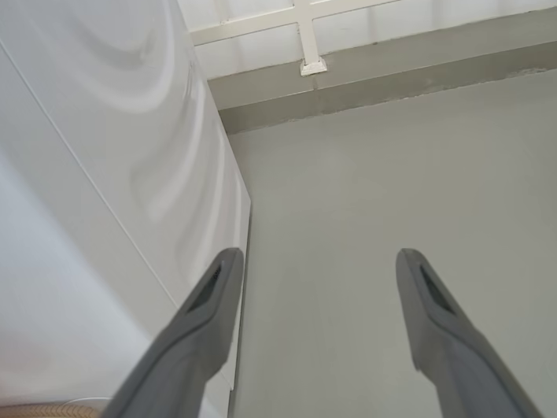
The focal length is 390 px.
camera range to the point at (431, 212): 67.3 centimeters.
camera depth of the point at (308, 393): 47.8 centimeters.
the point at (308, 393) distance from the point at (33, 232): 36.9 centimeters.
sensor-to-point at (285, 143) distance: 99.3 centimeters.
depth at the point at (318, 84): 105.8 centimeters.
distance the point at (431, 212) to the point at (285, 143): 44.5 centimeters.
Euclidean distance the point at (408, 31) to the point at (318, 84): 38.2 centimeters.
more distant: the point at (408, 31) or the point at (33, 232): The point at (408, 31).
